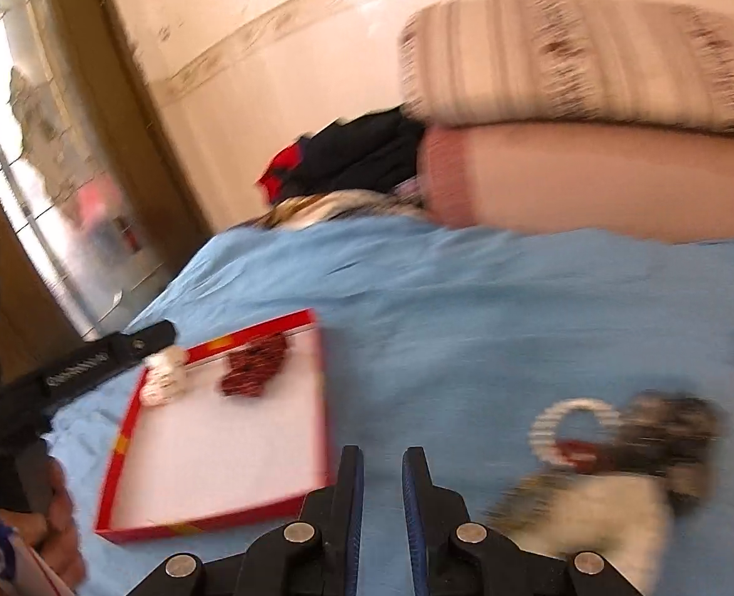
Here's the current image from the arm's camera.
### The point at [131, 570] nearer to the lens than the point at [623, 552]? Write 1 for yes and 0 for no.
0

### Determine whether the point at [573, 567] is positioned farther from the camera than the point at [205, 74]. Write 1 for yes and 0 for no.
0

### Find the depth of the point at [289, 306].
about 0.561 meters

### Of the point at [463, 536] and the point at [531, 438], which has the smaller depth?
the point at [463, 536]

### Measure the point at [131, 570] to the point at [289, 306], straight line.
about 0.411 meters

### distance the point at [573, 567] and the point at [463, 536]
about 0.026 meters

